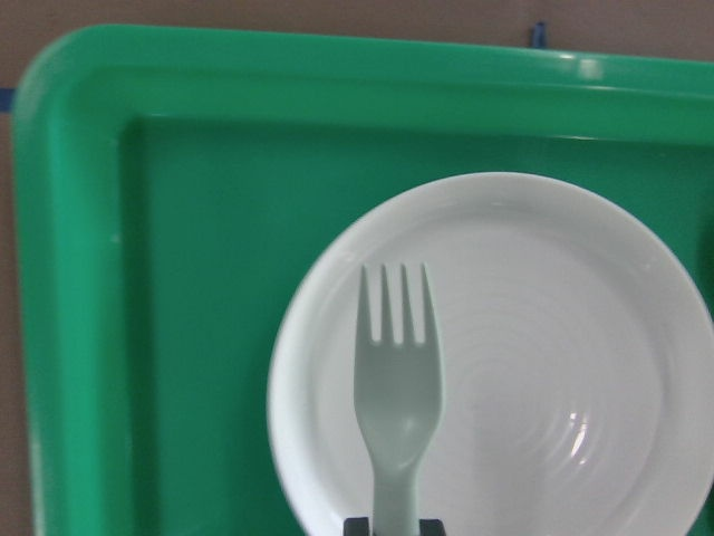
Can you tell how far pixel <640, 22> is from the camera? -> about 216 millimetres
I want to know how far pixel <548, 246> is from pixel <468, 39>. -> about 90 millimetres
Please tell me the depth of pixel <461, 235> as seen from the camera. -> about 207 millimetres
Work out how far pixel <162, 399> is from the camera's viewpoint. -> about 202 millimetres
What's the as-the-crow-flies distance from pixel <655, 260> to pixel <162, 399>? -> about 205 millimetres
